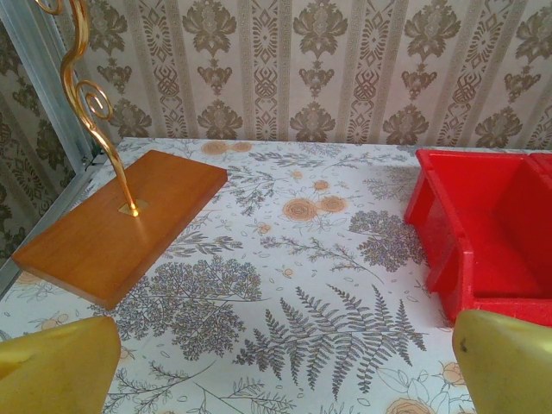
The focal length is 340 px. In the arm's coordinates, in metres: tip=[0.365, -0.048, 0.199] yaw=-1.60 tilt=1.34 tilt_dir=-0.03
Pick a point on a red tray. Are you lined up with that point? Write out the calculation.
Red tray: pixel (479, 209)
Where the gripper would land if lowered straight down: below the image
Offset right in the image ~ 0.231 m
Offset up in the image ~ 0.245 m
Image right, in the arm's axes = (cos(yaw), sin(yaw)) = (cos(-1.60), sin(-1.60)) = (-0.029, -1.000)
Image up, in the arm's axes = (-sin(yaw), cos(yaw)) = (1.000, -0.029)
Move = offset right * image right + offset up * image up = 0.231 * (-0.029, -1.000) + 0.245 * (1.000, -0.029) = (0.238, -0.238) m
Goal = tip + move = (0.365, -0.048) + (0.238, -0.238) = (0.603, -0.286) m
Distance to move = sqrt(0.238**2 + (-0.238)**2) = 0.337 m
Lined up (within 0.02 m)? 0.337 >= 0.02, so no
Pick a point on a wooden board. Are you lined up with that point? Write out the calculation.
Wooden board: pixel (98, 249)
Where the gripper would land if lowered straight down: below the image
Offset right in the image ~ -0.179 m
Offset up in the image ~ 0.180 m
Image right, in the arm's axes = (cos(yaw), sin(yaw)) = (cos(-1.60), sin(-1.60)) = (-0.029, -1.000)
Image up, in the arm's axes = (-sin(yaw), cos(yaw)) = (1.000, -0.029)
Move = offset right * image right + offset up * image up = -0.179 * (-0.029, -1.000) + 0.180 * (1.000, -0.029) = (0.185, 0.174) m
Goal = tip + move = (0.365, -0.048) + (0.185, 0.174) = (0.550, 0.126) m
Distance to move = sqrt(0.185**2 + 0.174**2) = 0.254 m
Lined up (within 0.02 m)? 0.254 >= 0.02, so no
